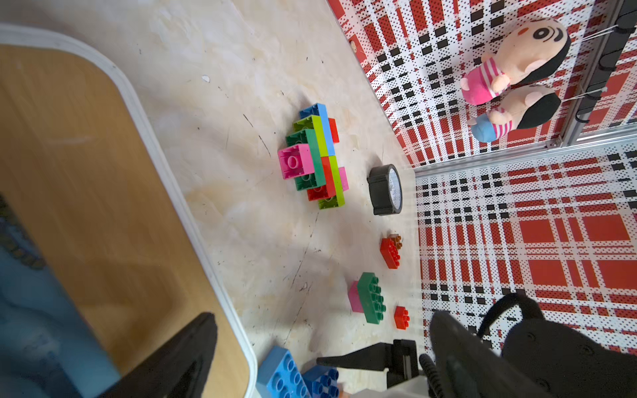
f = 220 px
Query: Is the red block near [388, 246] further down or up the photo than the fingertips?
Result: up
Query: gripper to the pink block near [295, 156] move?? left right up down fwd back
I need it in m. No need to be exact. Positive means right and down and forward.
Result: (-0.03, -0.01, 0.18)
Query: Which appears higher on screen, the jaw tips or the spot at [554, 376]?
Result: the jaw tips
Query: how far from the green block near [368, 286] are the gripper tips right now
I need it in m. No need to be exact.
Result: 0.25
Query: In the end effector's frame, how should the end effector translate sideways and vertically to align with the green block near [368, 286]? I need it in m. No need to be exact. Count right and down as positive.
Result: (0.07, 0.17)
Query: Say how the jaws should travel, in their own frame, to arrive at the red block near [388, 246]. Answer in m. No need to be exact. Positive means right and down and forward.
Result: (0.14, 0.22, 0.32)
